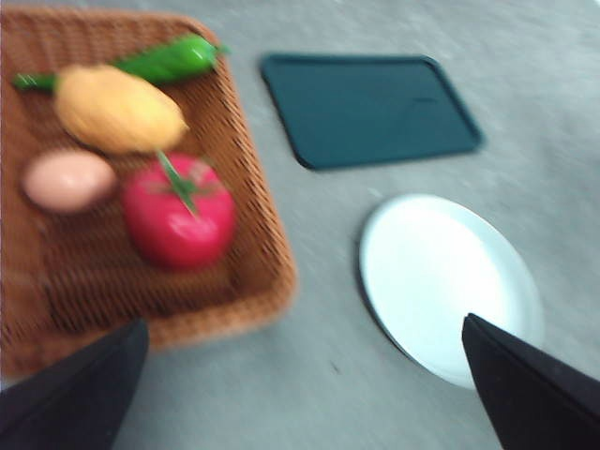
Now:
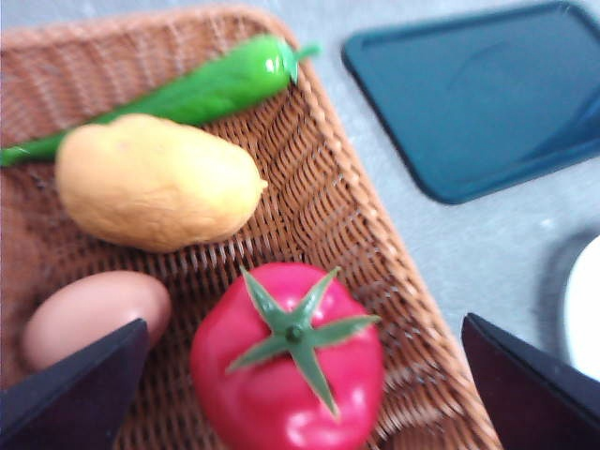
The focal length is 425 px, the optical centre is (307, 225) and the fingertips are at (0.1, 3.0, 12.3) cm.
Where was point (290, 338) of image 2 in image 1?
[181, 190]
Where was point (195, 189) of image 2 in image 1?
[139, 113]
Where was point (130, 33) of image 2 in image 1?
[111, 20]
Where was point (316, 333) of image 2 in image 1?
[195, 190]
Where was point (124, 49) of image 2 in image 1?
[106, 29]
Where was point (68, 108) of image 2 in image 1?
[65, 60]
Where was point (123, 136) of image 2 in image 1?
[99, 75]
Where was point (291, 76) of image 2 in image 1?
[211, 64]
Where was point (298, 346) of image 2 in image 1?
[185, 194]
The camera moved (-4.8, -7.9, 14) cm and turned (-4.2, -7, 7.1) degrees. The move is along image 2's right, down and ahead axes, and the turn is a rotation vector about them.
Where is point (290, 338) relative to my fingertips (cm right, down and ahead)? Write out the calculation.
Same point in image 1: (181, 190)
Lens distortion: small
Without the rotation = (181, 190) rotated by (4.2, 7, -7.1) degrees = (230, 172)
Parallax in y = 172 - 338 = -166 px
Pixels from centre = 172 - 225 = -53 px
Depth = (focal length × move down - pixels from centre × move ahead) / parallax = (425 × (-7.9) - (-53) × 14) / (-166) = (-3357.5 - (-742)) / (-166) = -2615.5 / (-166) = 15.8 cm
Right of the camera = (x - centre x) × depth / focal length = (290 - 307) × 15.8 / 425 = -0.6 cm
Down from the camera = (y - centre y) × depth / focal length = (338 - 225) × 15.8 / 425 = 4.2 cm
Offset = (right, down, depth) - fingertips = (-0.6, 4.2, 15.8) - (0.1, 3.0, 12.3) = (-0.7, 1.2, 3.5) cm
Between the fingers? no
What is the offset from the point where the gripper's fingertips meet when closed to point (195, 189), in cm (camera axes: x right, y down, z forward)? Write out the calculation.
Same point in image 1: (139, 113)
Lens distortion: small
Without the rotation = (139, 113) rotated by (4.2, 7, -7.1) degrees = (180, 103)
Parallax in y = 103 - 189 = -86 px
Pixels from centre = 103 - 225 = -122 px
Depth = (focal length × move down - pixels from centre × move ahead) / parallax = (425 × (-7.9) - (-122) × 14) / (-86) = (-3357.5 - (-1708)) / (-86) = -1649.5 / (-86) = 19.2 cm
Right of the camera = (x - centre x) × depth / focal length = (195 - 307) × 19.2 / 425 = -5.1 cm
Down from the camera = (y - centre y) × depth / focal length = (189 - 225) × 19.2 / 425 = -1.6 cm
Offset = (right, down, depth) - fingertips = (-5.1, -1.6, 19.2) - (0.1, 3.0, 12.3) = (-5.2, -4.6, 6.9) cm
Between the fingers? no
